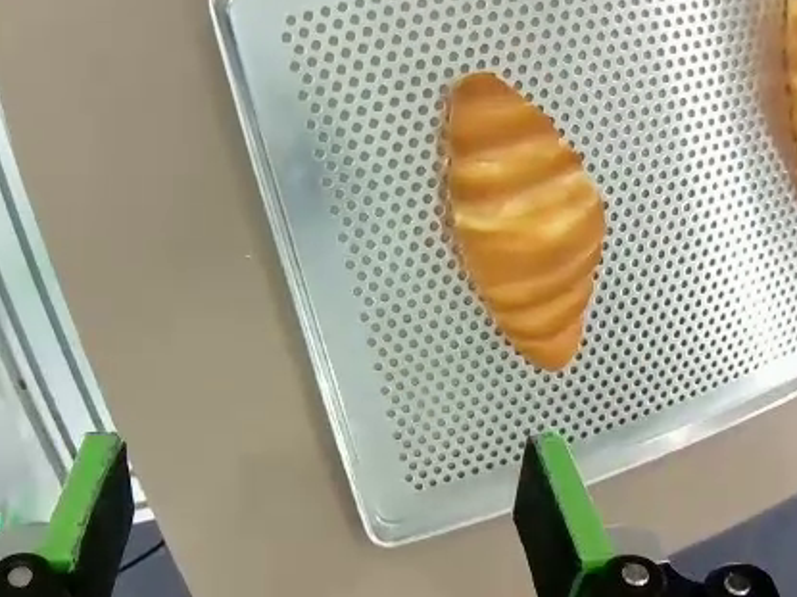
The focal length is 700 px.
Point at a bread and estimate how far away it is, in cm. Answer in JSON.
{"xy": [525, 202], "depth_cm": 28.7}
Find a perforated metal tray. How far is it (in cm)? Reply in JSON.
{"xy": [630, 10], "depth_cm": 31.3}
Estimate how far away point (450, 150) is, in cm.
31.0
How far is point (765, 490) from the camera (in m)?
0.394
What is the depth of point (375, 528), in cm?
36.2
